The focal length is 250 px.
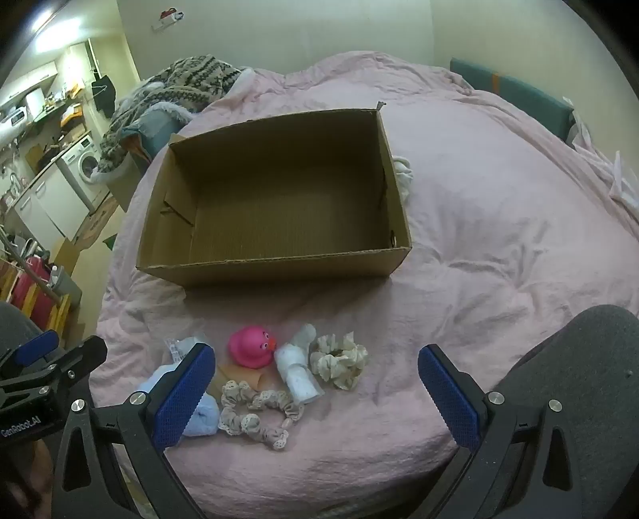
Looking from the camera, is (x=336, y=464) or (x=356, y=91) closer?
(x=336, y=464)

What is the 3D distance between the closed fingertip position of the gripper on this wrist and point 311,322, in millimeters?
126

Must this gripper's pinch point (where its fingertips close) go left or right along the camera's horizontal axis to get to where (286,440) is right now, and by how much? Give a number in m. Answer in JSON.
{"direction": "left", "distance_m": 0.027}

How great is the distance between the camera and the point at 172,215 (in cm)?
28.4

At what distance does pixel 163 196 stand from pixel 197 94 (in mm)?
634

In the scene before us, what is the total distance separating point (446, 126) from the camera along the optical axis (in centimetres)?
54.6

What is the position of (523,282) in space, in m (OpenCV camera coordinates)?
(0.264, 0.008, 0.233)

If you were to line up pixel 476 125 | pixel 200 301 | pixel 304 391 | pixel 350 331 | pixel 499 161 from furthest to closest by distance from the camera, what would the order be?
1. pixel 476 125
2. pixel 499 161
3. pixel 200 301
4. pixel 350 331
5. pixel 304 391

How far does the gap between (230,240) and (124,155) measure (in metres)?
0.699

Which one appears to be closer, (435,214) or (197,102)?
(435,214)

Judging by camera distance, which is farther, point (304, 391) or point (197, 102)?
point (197, 102)

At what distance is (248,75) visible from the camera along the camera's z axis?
31.68 inches

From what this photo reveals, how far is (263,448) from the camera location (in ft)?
0.559

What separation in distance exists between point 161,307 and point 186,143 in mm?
223

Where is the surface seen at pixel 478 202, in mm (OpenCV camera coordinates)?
(263, -121, 327)

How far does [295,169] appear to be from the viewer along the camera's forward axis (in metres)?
0.344

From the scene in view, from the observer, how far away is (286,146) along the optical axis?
296mm

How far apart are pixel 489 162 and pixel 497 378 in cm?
47.6

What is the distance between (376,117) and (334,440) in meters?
0.335

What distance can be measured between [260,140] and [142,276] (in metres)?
0.288

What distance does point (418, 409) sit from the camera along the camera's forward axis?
174mm

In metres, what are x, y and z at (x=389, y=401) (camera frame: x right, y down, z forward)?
(0.062, 0.109, 0.188)

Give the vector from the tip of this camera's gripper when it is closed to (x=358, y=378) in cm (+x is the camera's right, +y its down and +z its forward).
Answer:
(3.6, 5.6, 7.9)

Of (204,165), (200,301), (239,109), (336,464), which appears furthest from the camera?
(239,109)

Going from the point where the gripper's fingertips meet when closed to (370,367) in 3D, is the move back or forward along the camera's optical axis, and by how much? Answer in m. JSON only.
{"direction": "forward", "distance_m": 0.083}

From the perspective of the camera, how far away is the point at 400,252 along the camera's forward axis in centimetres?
20.1

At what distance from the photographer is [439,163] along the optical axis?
1.339 ft
